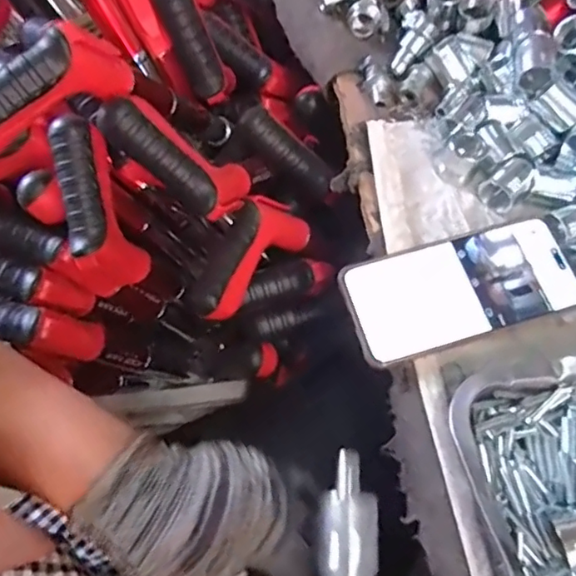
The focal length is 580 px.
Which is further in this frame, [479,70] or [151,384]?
[151,384]

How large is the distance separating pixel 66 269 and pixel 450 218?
30.5 cm

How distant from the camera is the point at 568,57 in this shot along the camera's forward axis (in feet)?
1.497

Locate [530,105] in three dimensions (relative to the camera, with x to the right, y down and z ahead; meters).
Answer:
(0.190, -0.143, 0.449)

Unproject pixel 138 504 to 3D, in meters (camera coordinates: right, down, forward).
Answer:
(-0.070, 0.101, 0.273)

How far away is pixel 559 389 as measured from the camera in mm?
363

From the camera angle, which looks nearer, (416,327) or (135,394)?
(416,327)

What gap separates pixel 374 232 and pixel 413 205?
0.039 meters

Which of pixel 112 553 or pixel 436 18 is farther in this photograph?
pixel 436 18

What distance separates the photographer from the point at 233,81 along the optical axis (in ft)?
2.014

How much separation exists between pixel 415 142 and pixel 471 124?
0.147ft

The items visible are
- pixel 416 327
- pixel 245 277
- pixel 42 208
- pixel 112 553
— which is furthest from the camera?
pixel 245 277

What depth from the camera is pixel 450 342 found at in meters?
0.386

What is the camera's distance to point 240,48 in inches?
23.72

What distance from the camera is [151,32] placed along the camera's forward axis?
541mm

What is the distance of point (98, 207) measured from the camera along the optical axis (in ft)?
1.419

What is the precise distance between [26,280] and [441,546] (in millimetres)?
361

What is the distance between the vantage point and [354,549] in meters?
0.276

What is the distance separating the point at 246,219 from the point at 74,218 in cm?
14.0

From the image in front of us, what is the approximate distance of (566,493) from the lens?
1.114 ft

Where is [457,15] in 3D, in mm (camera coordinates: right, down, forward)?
(146, -235, 495)

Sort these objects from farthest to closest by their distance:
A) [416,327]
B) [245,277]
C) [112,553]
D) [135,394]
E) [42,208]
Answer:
[135,394]
[245,277]
[42,208]
[416,327]
[112,553]

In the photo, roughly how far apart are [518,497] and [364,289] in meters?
0.159
